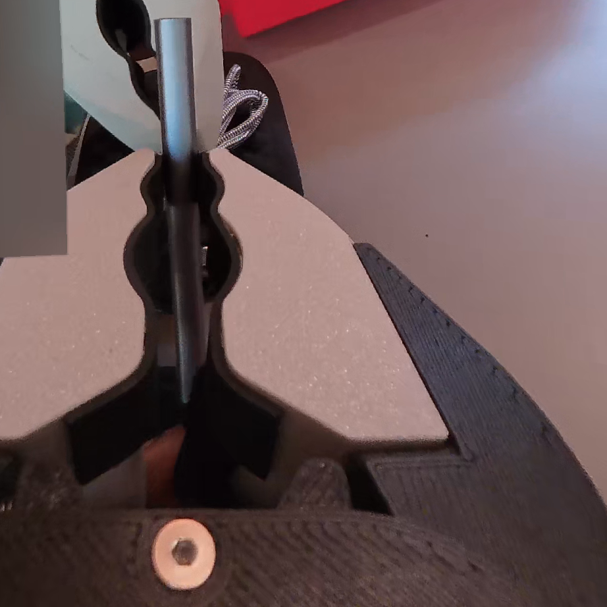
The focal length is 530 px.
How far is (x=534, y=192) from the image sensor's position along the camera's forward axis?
25.6 centimetres

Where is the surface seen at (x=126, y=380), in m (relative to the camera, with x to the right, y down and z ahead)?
(-0.024, 0.010, 0.071)

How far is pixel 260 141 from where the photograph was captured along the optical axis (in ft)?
0.894

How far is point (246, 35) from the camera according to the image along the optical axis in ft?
1.161

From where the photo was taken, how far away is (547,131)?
0.273 m

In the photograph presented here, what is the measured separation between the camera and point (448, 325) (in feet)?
0.292

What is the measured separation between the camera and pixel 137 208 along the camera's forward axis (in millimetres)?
98

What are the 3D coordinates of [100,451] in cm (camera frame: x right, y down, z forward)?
(-2.8, 1.9, 7.2)

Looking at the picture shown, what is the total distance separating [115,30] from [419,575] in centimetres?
19.0

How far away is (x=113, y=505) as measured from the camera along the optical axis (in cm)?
18.9

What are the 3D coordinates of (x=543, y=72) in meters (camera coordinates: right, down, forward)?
(0.123, -0.124, 0.294)

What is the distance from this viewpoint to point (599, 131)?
26.8 centimetres

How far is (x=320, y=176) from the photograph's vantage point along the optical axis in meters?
0.279

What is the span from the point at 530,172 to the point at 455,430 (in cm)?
21.7
